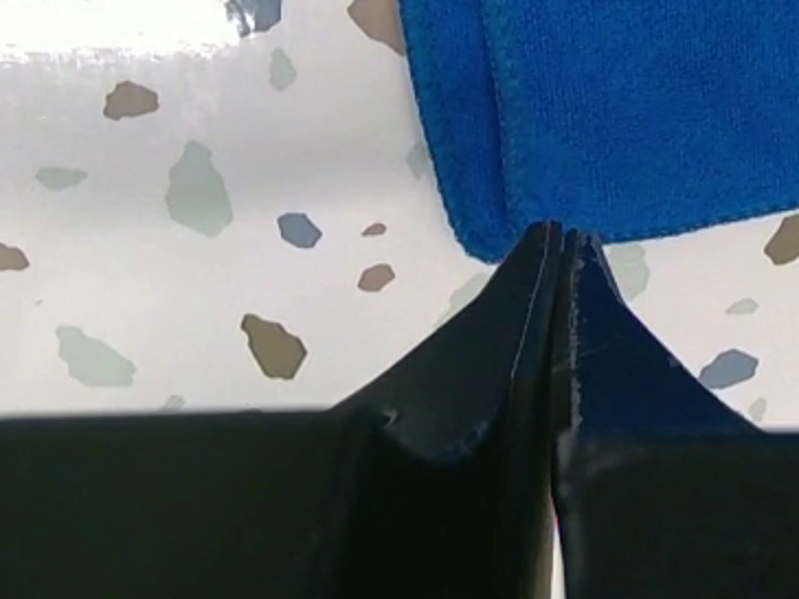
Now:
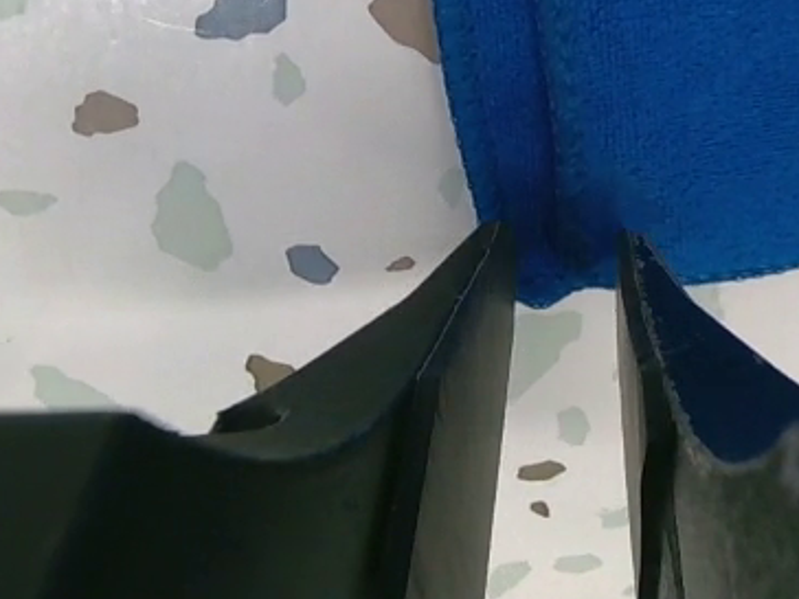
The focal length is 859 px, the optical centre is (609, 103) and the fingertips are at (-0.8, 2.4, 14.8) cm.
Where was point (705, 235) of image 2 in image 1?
[627, 196]
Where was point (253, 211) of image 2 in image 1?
[250, 183]
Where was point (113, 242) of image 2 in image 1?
[132, 212]
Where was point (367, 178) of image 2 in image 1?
[346, 153]
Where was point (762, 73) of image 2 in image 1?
[665, 58]
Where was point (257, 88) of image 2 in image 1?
[257, 77]
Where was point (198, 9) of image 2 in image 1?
[210, 13]
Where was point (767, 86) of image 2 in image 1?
[669, 68]
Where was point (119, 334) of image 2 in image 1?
[133, 295]
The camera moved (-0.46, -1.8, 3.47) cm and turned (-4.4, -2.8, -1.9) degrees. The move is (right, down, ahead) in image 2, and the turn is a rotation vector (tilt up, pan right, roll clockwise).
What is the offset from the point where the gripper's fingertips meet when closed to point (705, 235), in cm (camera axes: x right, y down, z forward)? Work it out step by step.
Same point in image 1: (627, 196)
Lens distortion: small
Without the rotation = (627, 196) rotated by (4.4, 2.8, 1.9) degrees = (667, 131)
Shift in y = 131 - 235 = -104 px
Pixels from centre = 131 - 103 = 28 px
Depth = (focal length * move down - pixels from centre * move ahead) / shift = (859 * (-1.8) - 28 * 3.47) / (-104) = (-1546.2 - 97.16) / (-104) = -1643.36 / (-104) = 15.8 cm
Right of the camera = (x - centre x) * depth / focal length = (705 - 609) * 15.8 / 859 = 1.8 cm
Down from the camera = (y - centre y) * depth / focal length = (235 - 103) * 15.8 / 859 = 2.4 cm
From the fingertips = (right, down, depth) - fingertips = (1.8, 2.4, 15.8) - (-0.8, 2.4, 14.8) = (2.6, 0.0, 1.0) cm
Between the fingers? maybe
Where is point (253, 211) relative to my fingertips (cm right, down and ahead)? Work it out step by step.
Same point in image 1: (250, 183)
Lens distortion: small
Without the rotation = (250, 183) rotated by (4.4, 2.8, 1.9) degrees = (298, 105)
Shift in y = 105 - 211 = -106 px
Pixels from centre = 105 - 103 = 2 px
Depth = (focal length * move down - pixels from centre * move ahead) / shift = (859 * (-1.8) - 2 * 3.47) / (-106) = (-1546.2 - 6.94) / (-106) = -1553.14 / (-106) = 14.7 cm
Right of the camera = (x - centre x) * depth / focal length = (253 - 609) * 14.7 / 859 = -6.1 cm
Down from the camera = (y - centre y) * depth / focal length = (211 - 103) * 14.7 / 859 = 1.8 cm
From the fingertips = (right, down, depth) - fingertips = (-6.1, 1.8, 14.7) - (-0.8, 2.4, 14.8) = (-5.3, -0.6, -0.1) cm
Between the fingers? no
